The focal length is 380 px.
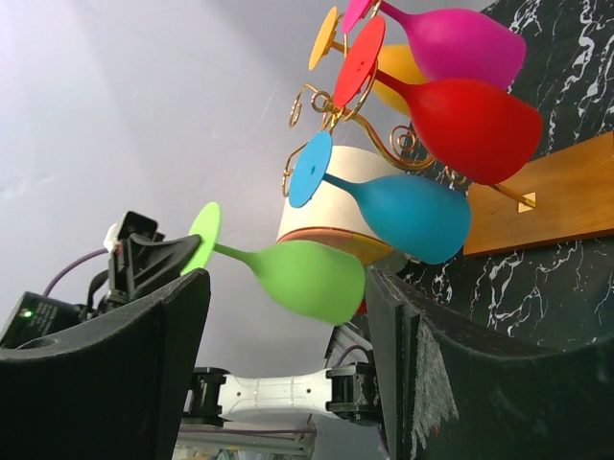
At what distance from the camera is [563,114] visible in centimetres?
51.2

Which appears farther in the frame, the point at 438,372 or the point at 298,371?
the point at 298,371

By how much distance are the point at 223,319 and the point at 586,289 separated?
0.64 m

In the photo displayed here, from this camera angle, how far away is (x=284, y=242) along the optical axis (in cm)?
37.9

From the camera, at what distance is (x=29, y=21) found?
64.4 cm

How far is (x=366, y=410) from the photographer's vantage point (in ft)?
1.73

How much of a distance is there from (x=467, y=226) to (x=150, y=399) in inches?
13.58

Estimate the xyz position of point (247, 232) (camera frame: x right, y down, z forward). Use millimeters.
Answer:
(-130, -3, 812)

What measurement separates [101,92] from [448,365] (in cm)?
79.9

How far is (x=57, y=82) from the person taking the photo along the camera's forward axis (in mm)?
667

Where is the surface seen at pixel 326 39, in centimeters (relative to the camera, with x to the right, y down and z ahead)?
(2.2, -22.1, 42.8)

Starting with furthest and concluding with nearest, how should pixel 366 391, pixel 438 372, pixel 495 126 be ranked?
1. pixel 366 391
2. pixel 495 126
3. pixel 438 372

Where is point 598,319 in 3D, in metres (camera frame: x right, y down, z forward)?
(0.312, 0.092, 0.400)

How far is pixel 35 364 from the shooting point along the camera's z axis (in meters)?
0.05

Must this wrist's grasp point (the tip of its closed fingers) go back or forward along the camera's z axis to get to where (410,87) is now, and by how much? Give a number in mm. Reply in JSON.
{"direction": "forward", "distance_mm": 167}

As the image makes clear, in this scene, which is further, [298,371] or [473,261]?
[298,371]

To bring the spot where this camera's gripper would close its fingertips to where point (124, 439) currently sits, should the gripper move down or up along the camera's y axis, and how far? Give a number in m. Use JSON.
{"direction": "down", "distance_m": 0.025}

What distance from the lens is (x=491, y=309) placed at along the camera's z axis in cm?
52.6

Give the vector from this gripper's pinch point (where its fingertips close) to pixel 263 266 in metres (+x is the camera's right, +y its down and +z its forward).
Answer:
(-0.034, 0.015, 0.209)

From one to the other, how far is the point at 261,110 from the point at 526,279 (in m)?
0.58

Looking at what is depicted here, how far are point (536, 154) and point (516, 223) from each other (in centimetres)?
11.1

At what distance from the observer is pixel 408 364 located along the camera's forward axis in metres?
0.10

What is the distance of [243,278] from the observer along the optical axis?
2.671 ft

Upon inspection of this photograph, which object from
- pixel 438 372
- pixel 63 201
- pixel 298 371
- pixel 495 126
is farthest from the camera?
pixel 298 371

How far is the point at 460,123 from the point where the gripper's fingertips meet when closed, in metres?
0.24

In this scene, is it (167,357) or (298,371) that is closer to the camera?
(167,357)

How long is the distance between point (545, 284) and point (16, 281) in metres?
0.85
